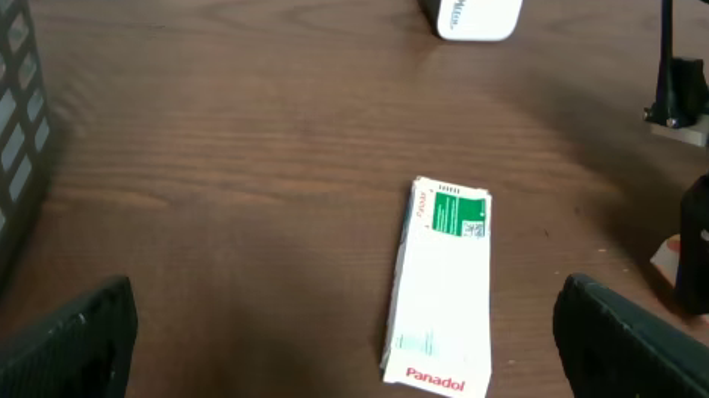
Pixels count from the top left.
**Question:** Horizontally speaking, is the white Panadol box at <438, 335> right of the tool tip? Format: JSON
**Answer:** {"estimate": true}

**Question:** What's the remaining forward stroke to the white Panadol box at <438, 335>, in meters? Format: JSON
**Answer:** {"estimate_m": 0.111}

